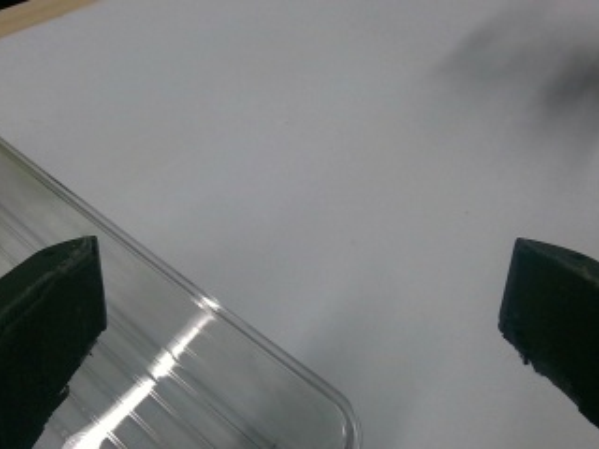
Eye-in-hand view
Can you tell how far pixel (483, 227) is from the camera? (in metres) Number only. 0.237
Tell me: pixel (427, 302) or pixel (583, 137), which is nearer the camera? pixel (427, 302)
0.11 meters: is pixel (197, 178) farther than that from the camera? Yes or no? Yes.
